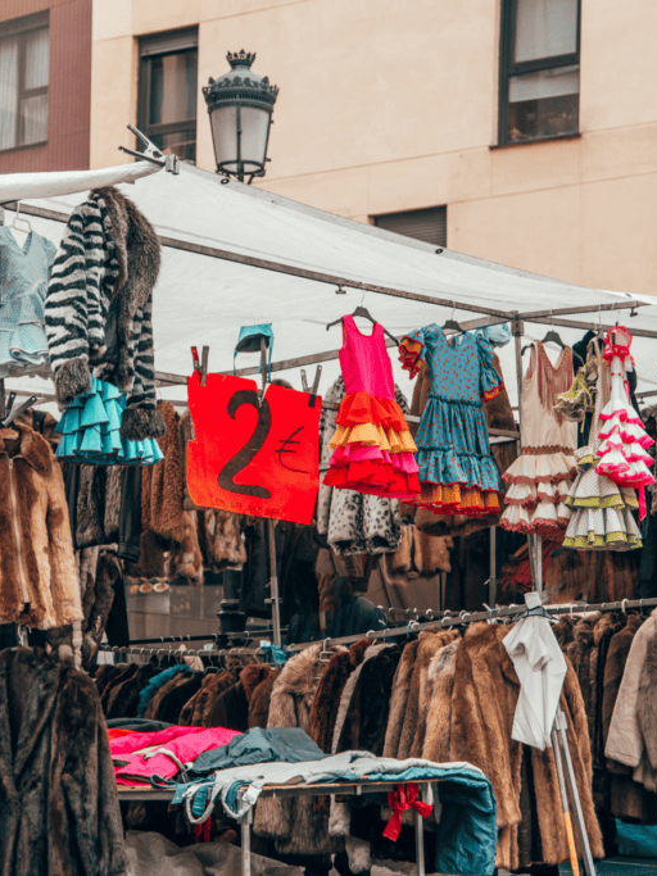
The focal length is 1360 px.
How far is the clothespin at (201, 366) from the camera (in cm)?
801.6
